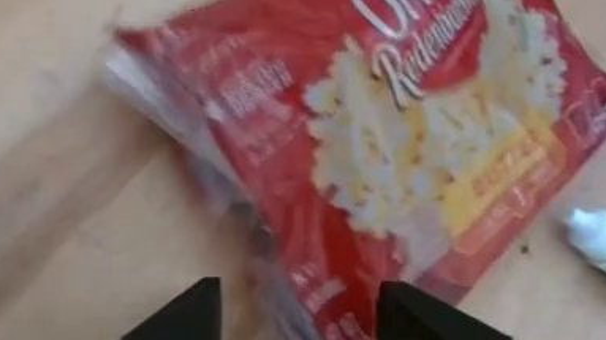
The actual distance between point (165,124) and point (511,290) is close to 11.4 centimeters.
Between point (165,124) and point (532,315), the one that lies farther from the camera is point (532,315).
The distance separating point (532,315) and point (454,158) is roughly 6.3 centimeters.
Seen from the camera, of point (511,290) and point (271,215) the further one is point (511,290).
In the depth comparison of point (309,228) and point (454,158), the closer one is point (309,228).
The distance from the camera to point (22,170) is 10.3 centimeters.
